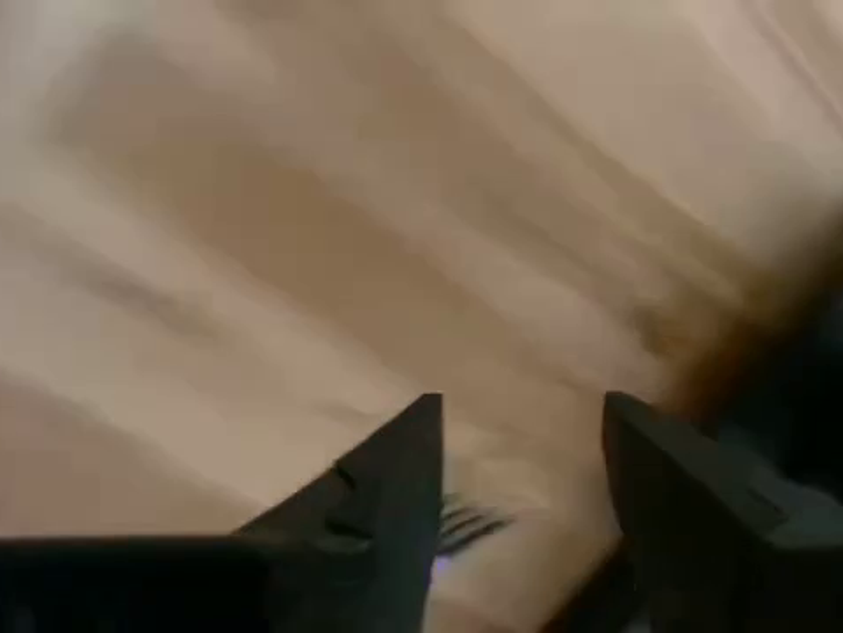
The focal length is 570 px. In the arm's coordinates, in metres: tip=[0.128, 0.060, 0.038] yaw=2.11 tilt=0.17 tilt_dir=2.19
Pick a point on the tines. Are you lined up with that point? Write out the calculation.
Tines: at (466, 524)
Going straight down, the gripper lands at: (482, 318)
Error right in the picture: about -0.005 m
Error up in the picture: about -0.069 m
Picture right, in the arm's axes = (cos(yaw), sin(yaw)) = (cos(2.11), sin(2.11)) = (-0.513, 0.858)
Picture up, in the arm's axes = (-sin(yaw), cos(yaw)) = (-0.858, -0.513)
Move = error right * picture right + error up * picture up = -0.005 * (-0.513, 0.858) + (-0.069) * (-0.858, -0.513) = (0.062, 0.031) m
New position = tip + move = (0.128, 0.060) + (0.062, 0.031) = (0.190, 0.091) m
Length of the move = sqrt(0.062^2 + 0.031^2) = 0.069 m
Lined up (within 0.02 m)? 0.069 >= 0.02, so no
